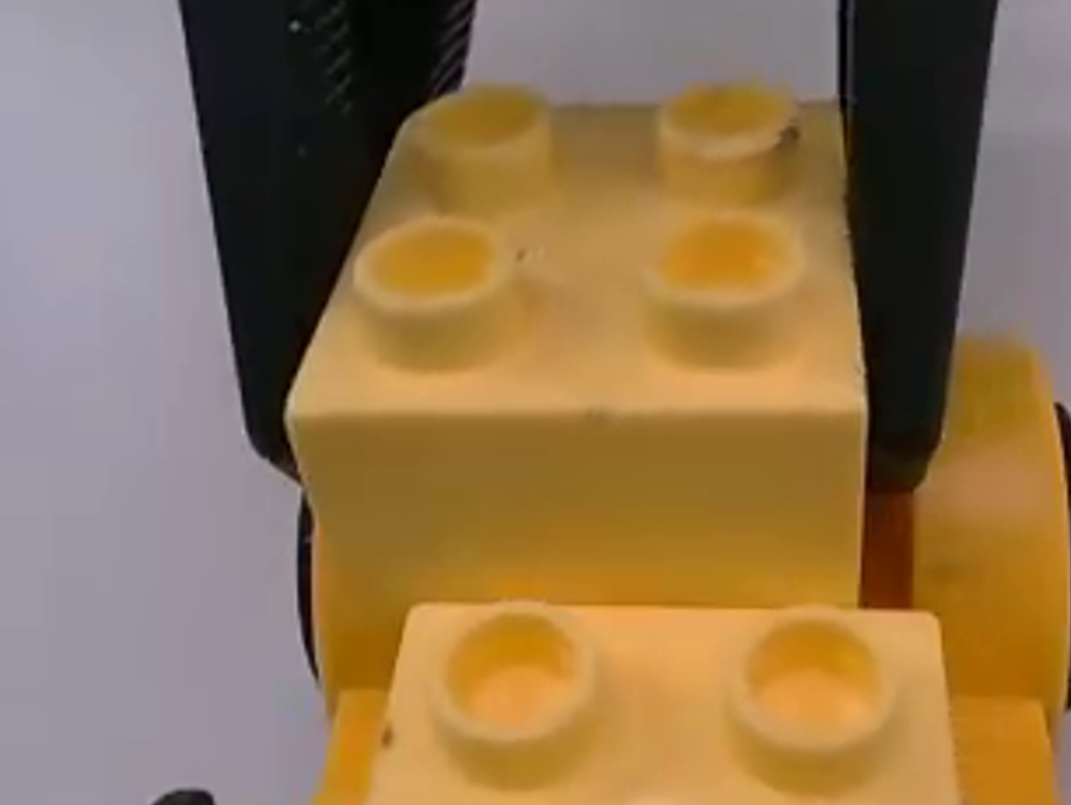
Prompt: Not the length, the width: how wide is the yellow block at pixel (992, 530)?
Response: about 1.1 centimeters

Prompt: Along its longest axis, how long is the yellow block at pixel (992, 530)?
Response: about 2.7 centimeters

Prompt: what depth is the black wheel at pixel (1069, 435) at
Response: about 11.0 centimeters

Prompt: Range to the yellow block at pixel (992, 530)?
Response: about 9.8 centimeters

